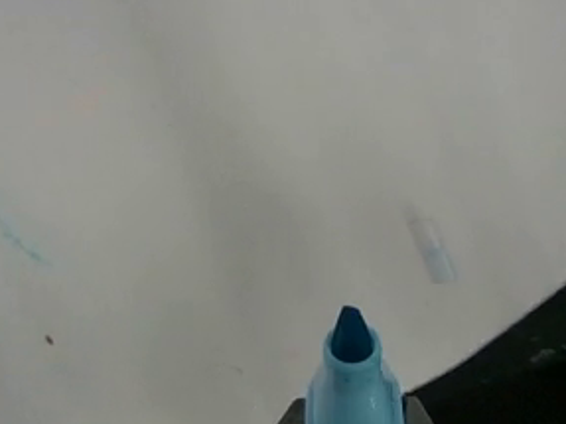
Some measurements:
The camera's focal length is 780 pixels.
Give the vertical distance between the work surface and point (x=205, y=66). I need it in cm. Point (x=205, y=66) is 0.0 centimeters above the work surface.
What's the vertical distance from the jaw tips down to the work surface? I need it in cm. The tool tip's height over the work surface is 16.1 centimeters.
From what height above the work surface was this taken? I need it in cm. The lens's height over the work surface is 26.9 centimeters.
